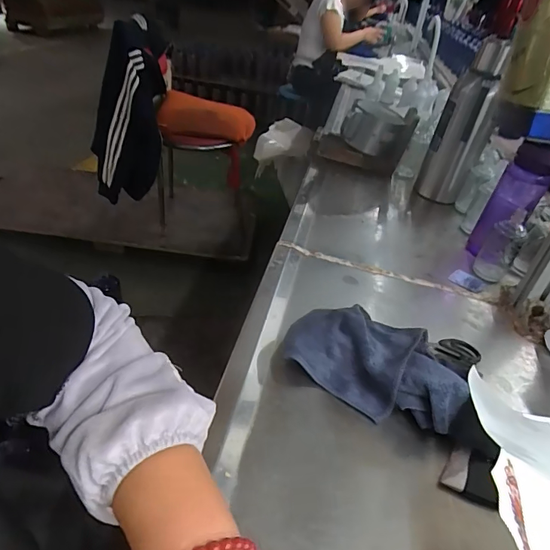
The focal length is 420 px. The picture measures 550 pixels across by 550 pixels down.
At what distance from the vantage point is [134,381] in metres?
0.30

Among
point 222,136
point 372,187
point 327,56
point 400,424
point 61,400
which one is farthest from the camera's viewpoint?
point 327,56

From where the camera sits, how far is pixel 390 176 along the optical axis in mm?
955

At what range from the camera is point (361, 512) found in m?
0.36

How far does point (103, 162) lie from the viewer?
60.22 inches

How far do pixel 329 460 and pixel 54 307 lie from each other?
0.910ft

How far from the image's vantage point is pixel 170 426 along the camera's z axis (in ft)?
0.91

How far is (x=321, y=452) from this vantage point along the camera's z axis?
40.6 cm

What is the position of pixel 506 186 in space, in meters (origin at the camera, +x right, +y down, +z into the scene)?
(0.381, -0.146, 0.684)

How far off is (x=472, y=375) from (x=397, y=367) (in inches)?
3.49

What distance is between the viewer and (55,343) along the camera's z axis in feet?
0.93

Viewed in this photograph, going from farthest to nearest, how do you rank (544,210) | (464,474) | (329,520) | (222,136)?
1. (222,136)
2. (544,210)
3. (464,474)
4. (329,520)

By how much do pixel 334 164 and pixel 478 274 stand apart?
450mm

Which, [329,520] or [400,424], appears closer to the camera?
[329,520]

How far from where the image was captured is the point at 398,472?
407 millimetres

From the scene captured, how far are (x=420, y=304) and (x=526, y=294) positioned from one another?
0.524 feet

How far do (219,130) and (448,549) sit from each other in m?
1.46

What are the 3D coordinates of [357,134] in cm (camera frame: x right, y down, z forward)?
(19.7, -33.4, 98.9)

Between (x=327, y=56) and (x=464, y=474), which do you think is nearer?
(x=464, y=474)

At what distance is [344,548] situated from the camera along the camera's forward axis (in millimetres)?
337

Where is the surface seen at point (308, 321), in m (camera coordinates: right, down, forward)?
(0.041, 0.056, 0.503)

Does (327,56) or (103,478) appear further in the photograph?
(327,56)

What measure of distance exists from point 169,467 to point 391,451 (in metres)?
0.25
